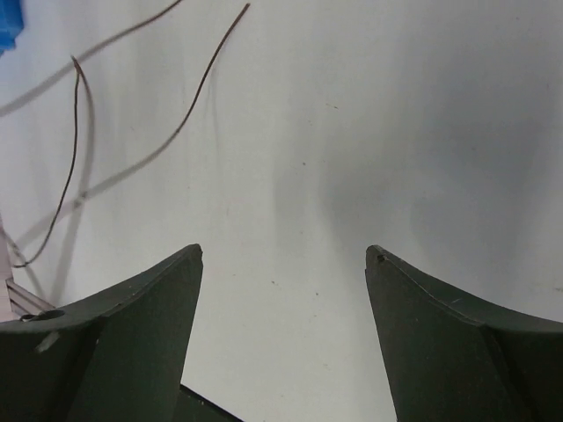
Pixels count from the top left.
From the camera's point of view, which is nearer: the spot at pixel (368, 170) or the spot at pixel (224, 22)?
(A) the spot at pixel (368, 170)
(B) the spot at pixel (224, 22)
A
From the camera's point of view, which is nearer: the spot at pixel (260, 207) or the spot at pixel (118, 386)?
(A) the spot at pixel (260, 207)
(B) the spot at pixel (118, 386)
B
From the camera's point of view, which is nearer: the spot at pixel (348, 245) or the spot at pixel (282, 345)?
(A) the spot at pixel (348, 245)
(B) the spot at pixel (282, 345)
A
